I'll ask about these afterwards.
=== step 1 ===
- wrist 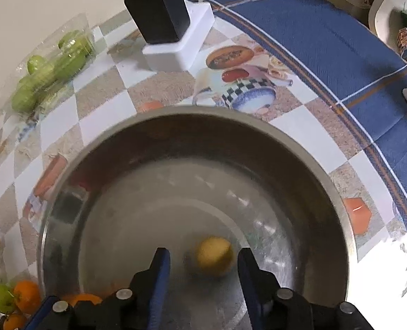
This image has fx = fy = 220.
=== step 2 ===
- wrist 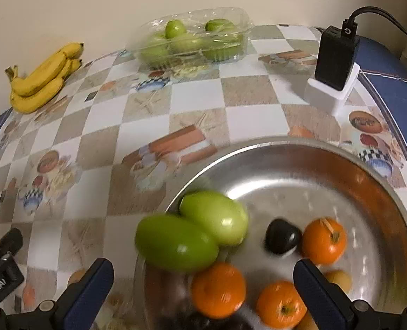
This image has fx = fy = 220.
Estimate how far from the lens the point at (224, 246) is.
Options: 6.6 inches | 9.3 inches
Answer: 6.6 inches
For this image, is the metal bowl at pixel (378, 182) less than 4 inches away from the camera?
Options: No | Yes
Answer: No
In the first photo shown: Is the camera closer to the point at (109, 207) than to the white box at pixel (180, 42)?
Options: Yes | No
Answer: Yes
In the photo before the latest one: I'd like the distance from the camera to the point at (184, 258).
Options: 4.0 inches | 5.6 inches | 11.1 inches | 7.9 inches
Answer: 5.6 inches
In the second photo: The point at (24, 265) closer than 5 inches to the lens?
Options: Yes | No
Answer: No
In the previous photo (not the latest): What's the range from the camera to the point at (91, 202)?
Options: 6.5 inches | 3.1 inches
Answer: 6.5 inches
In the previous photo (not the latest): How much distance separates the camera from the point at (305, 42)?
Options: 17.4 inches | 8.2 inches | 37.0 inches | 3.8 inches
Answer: 8.2 inches
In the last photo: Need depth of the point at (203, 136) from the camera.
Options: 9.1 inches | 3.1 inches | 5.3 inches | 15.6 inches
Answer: 9.1 inches
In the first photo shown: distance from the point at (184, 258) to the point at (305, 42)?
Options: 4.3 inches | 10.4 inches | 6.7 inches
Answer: 10.4 inches
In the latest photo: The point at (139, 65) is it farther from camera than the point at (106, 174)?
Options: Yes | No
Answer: Yes
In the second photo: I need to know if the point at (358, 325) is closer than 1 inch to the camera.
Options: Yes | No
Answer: No
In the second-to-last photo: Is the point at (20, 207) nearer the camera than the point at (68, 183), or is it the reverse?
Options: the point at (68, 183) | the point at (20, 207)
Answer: the point at (68, 183)
